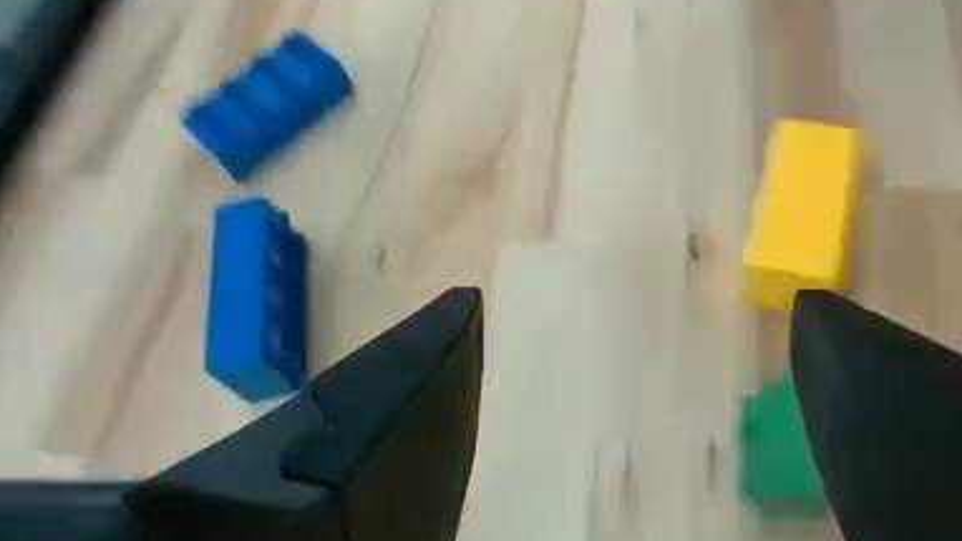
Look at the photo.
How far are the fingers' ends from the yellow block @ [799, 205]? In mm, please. 169 mm
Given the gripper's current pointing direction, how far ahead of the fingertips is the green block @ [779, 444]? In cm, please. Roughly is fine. 9 cm
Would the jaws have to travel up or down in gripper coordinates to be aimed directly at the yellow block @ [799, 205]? down
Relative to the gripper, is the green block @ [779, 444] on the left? no
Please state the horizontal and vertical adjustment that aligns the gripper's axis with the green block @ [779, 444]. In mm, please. right by 48 mm; down by 89 mm
